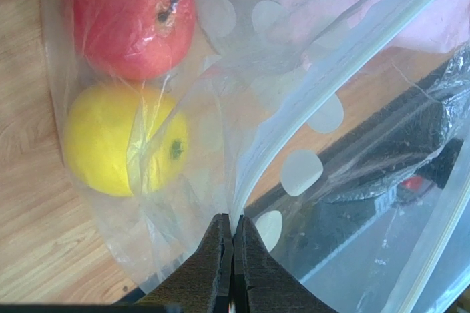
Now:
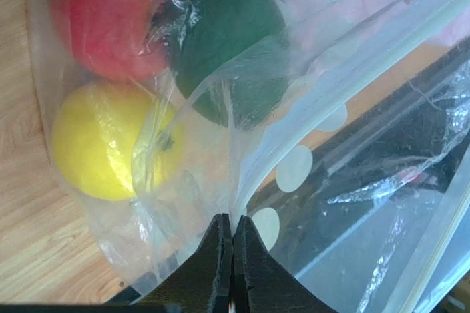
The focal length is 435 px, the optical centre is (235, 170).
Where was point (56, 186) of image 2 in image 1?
[61, 191]
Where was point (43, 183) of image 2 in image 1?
[49, 188]
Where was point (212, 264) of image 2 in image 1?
on the gripper
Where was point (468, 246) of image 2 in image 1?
out of view
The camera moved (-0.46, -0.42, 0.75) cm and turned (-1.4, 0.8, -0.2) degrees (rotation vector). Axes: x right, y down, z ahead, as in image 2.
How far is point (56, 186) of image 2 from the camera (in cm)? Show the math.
Same point in image 1: (61, 191)
Lens distortion: small
Without the rotation = (61, 191) rotated by (1.4, -0.8, 0.2) degrees = (54, 180)
Disparity in y = 180 - 186 = -6 px, too small to triangulate
Depth ≈ 31.5 cm
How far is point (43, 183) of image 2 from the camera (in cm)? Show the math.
Same point in image 1: (49, 188)
Lens distortion: small
Without the rotation = (49, 188) rotated by (1.4, -0.8, 0.2) degrees = (42, 177)
Disparity in y = 177 - 183 = -6 px, too small to triangulate
Depth ≈ 30.8 cm
